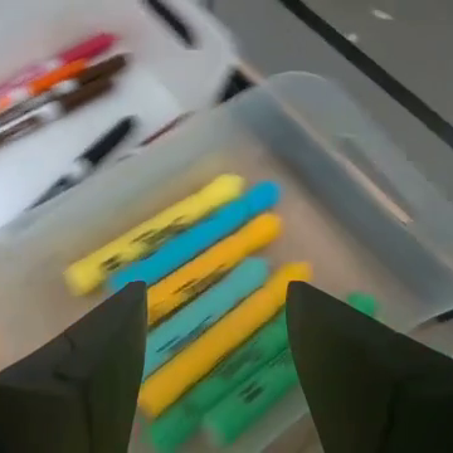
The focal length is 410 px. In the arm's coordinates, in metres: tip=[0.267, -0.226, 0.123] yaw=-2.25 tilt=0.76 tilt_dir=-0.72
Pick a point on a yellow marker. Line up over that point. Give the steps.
Yellow marker: pixel (180, 373)
Where the gripper would land: (194, 348)
Gap right in the picture ≈ -0.007 m
Gap up in the picture ≈ -0.012 m
Picture right, in the arm's axes = (cos(yaw), sin(yaw)) = (cos(-2.25), sin(-2.25)) = (-0.628, -0.778)
Picture up, in the arm's axes = (-sin(yaw), cos(yaw)) = (0.778, -0.628)
Move = gap right × picture right + gap up × picture up = -0.007 × (-0.628, -0.778) + (-0.012) × (0.778, -0.628) = (-0.005, 0.013) m
Goal = tip + move = (0.267, -0.226) + (-0.005, 0.013) = (0.262, -0.213) m
Length of the move = √((-0.005)² + 0.013²) = 0.014 m
Lined up to begin with (within 0.02 m)? 0.014 < 0.02, so yes
